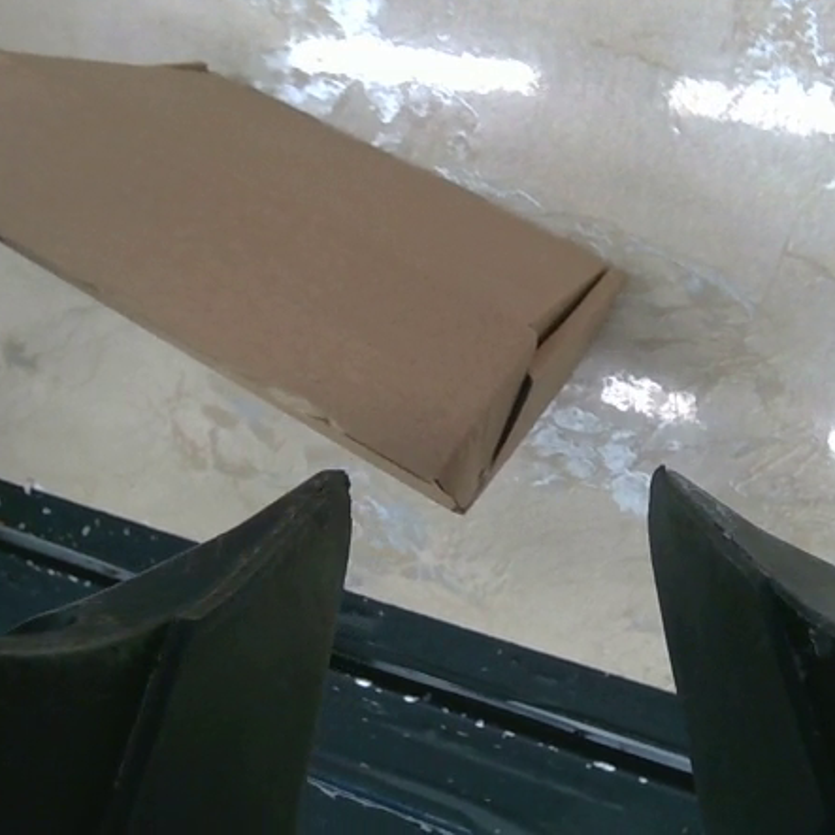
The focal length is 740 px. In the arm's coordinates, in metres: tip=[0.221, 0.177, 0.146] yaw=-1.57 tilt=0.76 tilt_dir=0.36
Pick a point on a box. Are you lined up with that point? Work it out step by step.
Box: at (364, 293)
Where the gripper would land, going straight down: (615, 379)
Error right in the image ~ -0.052 m
Error up in the image ~ 0.035 m
Image right, in the arm's axes = (cos(yaw), sin(yaw)) = (cos(-1.57), sin(-1.57)) = (0.001, -1.000)
Image up, in the arm's axes = (-sin(yaw), cos(yaw)) = (1.000, 0.001)
Move = error right * image right + error up * image up = -0.052 * (0.001, -1.000) + 0.035 * (1.000, 0.001) = (0.035, 0.052) m
Target = tip + move = (0.221, 0.177) + (0.035, 0.052) = (0.256, 0.229) m
Distance to move = sqrt(0.035**2 + 0.052**2) = 0.063 m
Lined up (within 0.02 m)? 0.063 >= 0.02, so no
